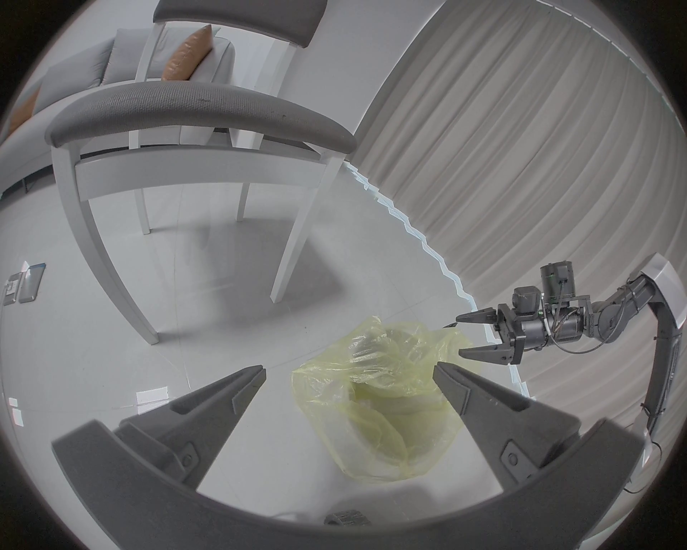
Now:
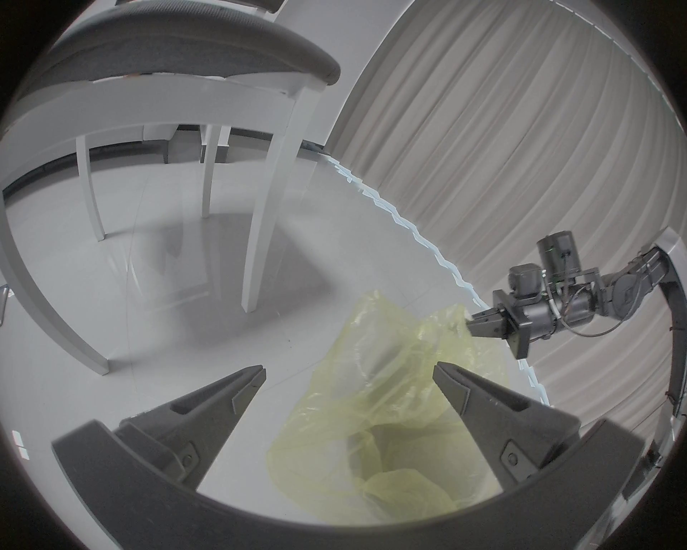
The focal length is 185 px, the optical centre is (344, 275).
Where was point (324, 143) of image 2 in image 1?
hidden
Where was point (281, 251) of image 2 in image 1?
[302, 255]
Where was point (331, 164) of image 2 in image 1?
[350, 171]
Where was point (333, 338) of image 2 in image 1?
[340, 329]
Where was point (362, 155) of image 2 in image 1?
[379, 164]
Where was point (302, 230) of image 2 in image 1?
[321, 237]
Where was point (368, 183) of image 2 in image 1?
[384, 192]
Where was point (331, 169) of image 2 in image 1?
[349, 176]
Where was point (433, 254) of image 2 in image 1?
[438, 264]
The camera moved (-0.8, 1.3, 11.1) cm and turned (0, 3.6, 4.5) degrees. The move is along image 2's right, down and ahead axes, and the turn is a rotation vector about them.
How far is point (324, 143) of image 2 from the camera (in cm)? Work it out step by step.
Match in image 1: hidden, so can't triangulate
Estimated depth ≈ 172.7 cm
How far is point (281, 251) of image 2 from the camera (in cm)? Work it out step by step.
Match in image 1: (302, 255)
Lens distortion: small
Corrected for the turn = (302, 255) rotated by (0, -3.6, -4.5) degrees = (288, 259)
Shift in y = 259 - 251 = 8 px, too small to triangulate
Estimated depth ≈ 55.6 cm
